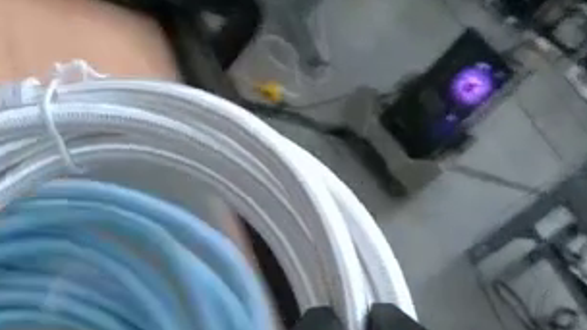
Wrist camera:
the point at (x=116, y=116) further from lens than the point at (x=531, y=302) no
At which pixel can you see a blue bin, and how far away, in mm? no blue bin in view
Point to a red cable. red cable not visible
